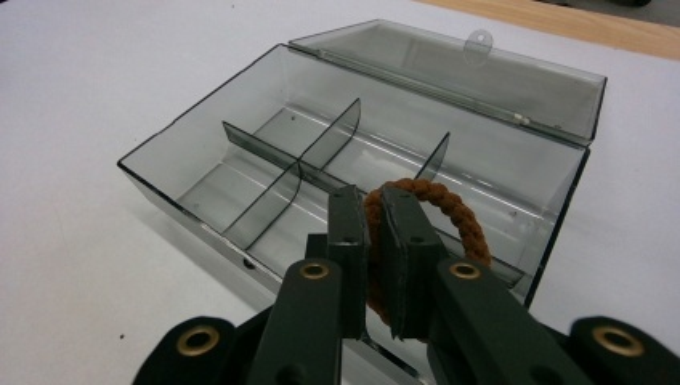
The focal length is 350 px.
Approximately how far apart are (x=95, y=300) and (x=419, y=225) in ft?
0.57

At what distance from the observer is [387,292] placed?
0.08 m

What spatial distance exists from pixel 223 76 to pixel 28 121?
15.2 centimetres

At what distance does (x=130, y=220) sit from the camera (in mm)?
201

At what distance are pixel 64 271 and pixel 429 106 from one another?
0.21m

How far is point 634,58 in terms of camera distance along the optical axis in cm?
25.6

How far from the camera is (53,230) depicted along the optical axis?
201 millimetres

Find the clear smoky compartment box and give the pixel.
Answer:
[199, 153]

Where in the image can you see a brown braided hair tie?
[449, 209]

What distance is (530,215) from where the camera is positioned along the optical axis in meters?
0.18

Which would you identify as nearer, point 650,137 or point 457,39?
point 650,137

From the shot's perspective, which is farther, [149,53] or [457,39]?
[149,53]

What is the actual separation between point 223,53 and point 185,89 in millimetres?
52

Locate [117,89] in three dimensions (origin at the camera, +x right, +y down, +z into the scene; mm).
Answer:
(-182, -85, 285)

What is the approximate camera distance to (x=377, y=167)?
209 millimetres

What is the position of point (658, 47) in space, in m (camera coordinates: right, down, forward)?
(0.271, -0.123, 0.295)

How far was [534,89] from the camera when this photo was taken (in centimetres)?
24.0

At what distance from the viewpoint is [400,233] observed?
0.257 ft

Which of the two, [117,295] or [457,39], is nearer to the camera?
[117,295]
